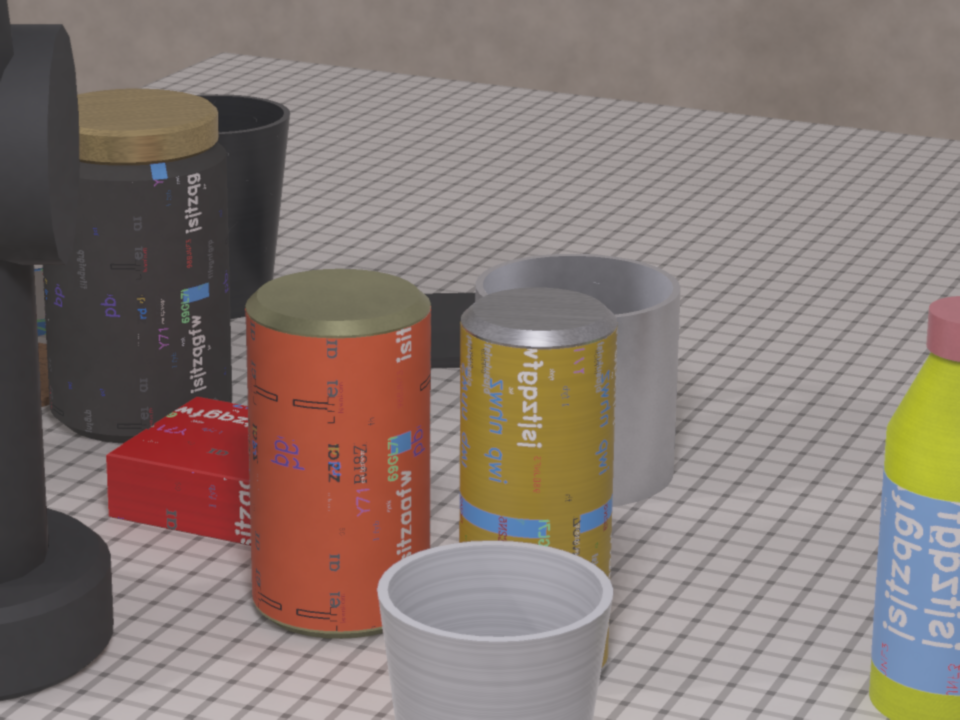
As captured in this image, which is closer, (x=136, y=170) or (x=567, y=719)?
(x=567, y=719)

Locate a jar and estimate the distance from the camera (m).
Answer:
(142, 267), 1.100 m

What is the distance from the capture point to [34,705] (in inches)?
35.75

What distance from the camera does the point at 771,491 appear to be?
1.090 m

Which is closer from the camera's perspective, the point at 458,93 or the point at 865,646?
the point at 865,646

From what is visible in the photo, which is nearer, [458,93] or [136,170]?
[136,170]

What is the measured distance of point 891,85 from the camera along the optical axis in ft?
11.896

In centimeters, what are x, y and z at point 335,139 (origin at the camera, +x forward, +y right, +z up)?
(159.3, -8.7, 13.3)

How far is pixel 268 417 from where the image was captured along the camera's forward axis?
0.935 m

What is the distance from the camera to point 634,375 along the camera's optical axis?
1.058m

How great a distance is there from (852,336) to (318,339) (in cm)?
42.5

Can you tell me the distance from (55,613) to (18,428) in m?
0.065

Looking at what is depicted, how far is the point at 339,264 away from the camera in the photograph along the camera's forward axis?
1366 mm

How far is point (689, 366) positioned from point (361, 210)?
293 millimetres

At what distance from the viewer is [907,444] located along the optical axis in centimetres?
87.1

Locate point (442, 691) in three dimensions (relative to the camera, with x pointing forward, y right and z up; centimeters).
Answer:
(77.0, -1.1, -9.6)

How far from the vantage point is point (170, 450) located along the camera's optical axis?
1.052 metres

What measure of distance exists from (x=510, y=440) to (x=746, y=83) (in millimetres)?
2836
